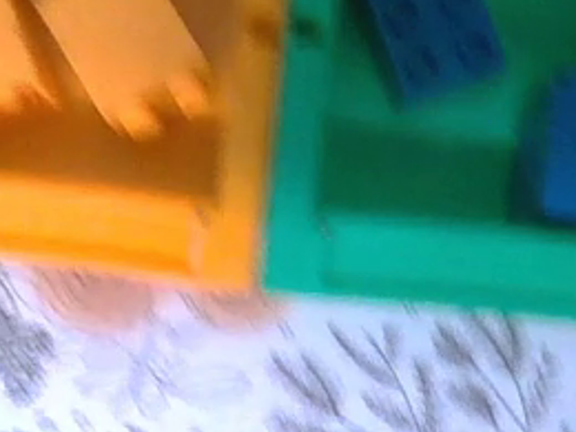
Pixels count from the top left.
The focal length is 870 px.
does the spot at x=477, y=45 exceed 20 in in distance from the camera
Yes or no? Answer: no
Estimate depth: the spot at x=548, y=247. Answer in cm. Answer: 21.7 cm or so.
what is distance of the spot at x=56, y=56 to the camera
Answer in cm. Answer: The depth is 25.6 cm.
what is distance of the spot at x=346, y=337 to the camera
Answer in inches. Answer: It's 10.2 in away.
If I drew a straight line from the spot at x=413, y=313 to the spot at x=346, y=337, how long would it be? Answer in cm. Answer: My estimate is 2.1 cm.
